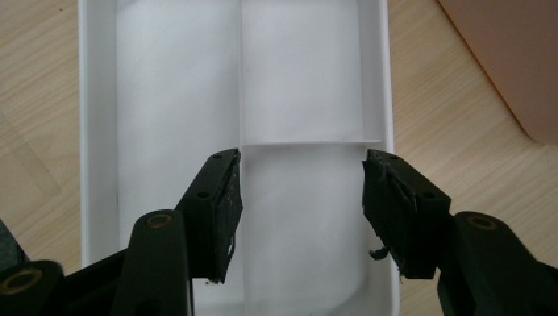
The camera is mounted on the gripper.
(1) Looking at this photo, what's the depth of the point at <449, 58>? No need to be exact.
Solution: 18cm.
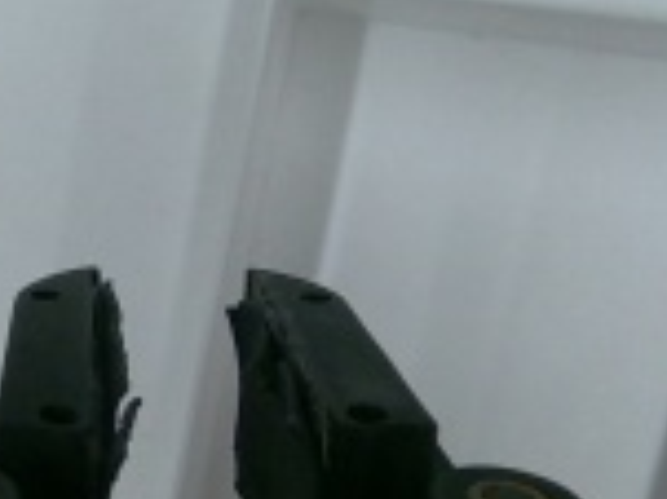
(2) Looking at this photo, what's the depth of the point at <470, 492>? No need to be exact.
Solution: 7cm.
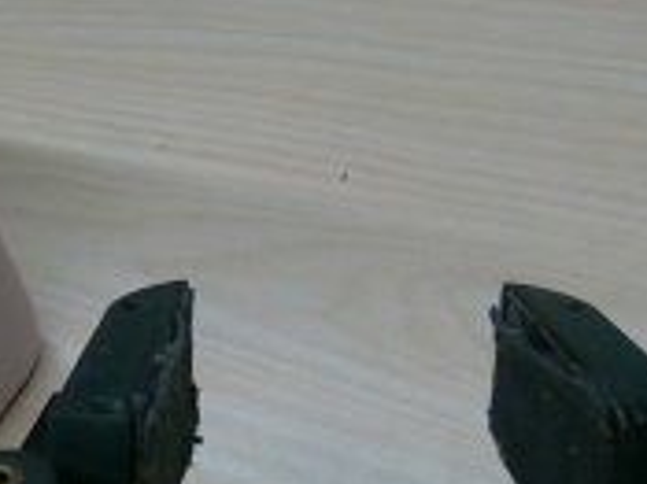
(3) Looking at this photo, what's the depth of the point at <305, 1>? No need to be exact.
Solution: 33cm.
